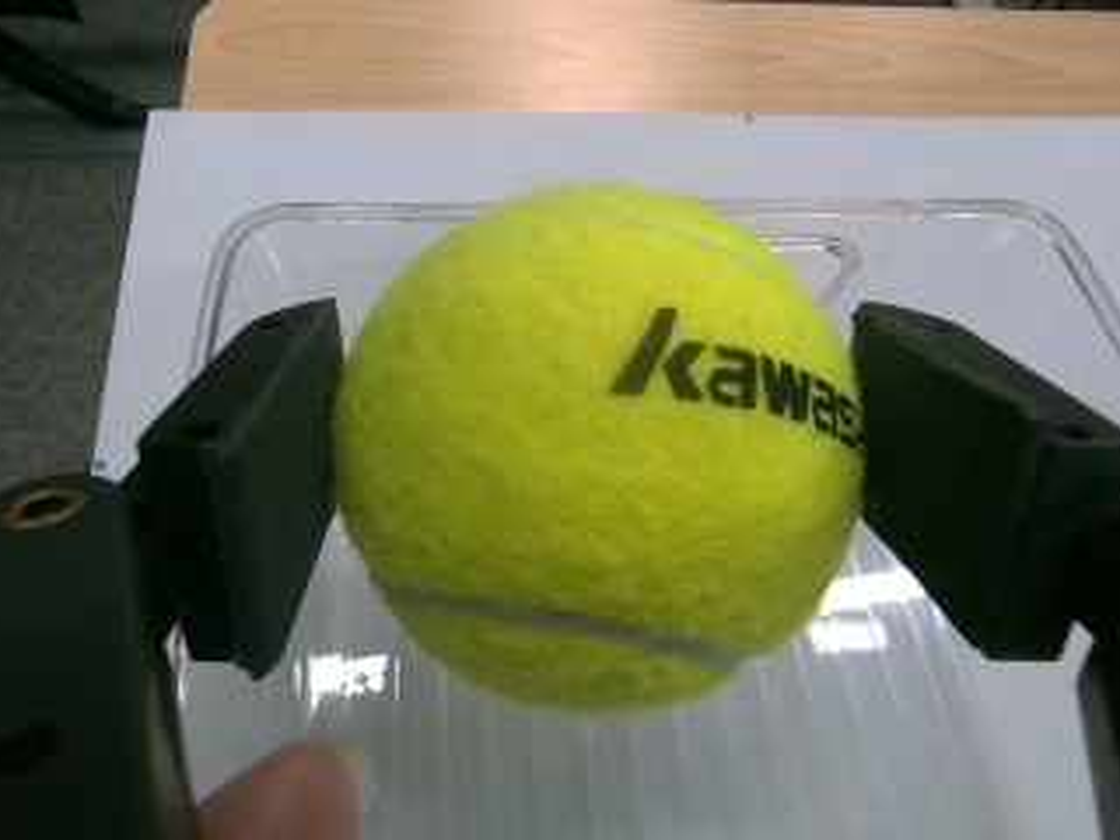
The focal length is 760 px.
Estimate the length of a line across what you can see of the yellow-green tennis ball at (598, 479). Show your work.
Physical size ~ 5.4 cm
Opposite edges: (598, 187), (598, 712)
Apparent size = 712 - 187 = 525 px
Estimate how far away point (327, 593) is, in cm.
17.4
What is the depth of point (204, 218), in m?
0.225
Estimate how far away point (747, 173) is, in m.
0.259
